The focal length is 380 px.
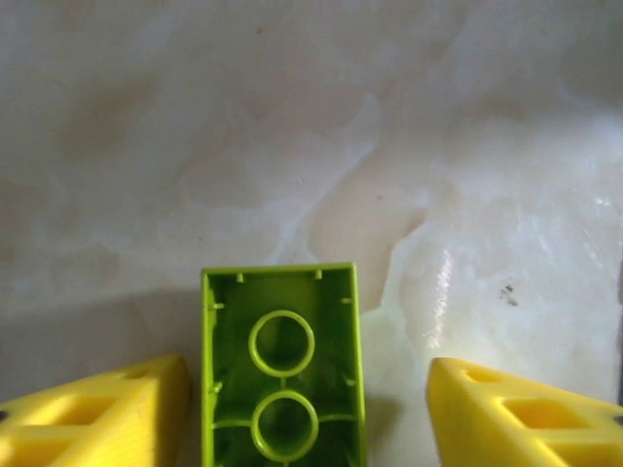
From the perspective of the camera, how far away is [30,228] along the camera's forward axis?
0.329ft

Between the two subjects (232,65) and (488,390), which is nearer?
(488,390)

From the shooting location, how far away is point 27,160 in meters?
0.103

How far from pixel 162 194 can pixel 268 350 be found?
50 millimetres

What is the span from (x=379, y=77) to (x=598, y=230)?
7.4 centimetres

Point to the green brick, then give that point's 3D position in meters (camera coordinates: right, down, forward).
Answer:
(282, 366), at (-0.005, 0.027, 0.081)

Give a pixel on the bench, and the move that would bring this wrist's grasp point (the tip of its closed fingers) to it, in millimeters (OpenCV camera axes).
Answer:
(292, 117), offset (-4, -68, 13)

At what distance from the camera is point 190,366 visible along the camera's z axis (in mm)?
96

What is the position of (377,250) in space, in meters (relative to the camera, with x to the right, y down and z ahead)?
(0.019, 0.004, 0.102)

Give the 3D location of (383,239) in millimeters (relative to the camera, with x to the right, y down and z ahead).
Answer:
(21, 1, 102)

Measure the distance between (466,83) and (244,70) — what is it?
0.064m

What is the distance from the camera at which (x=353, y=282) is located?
78mm

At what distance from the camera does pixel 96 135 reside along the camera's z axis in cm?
10.5

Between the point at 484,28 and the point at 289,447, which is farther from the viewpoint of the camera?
the point at 484,28

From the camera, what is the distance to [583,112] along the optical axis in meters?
0.110

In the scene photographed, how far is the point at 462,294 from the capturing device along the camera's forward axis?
10.0cm

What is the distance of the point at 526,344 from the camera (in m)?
0.099

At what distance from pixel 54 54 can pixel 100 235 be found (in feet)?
0.182
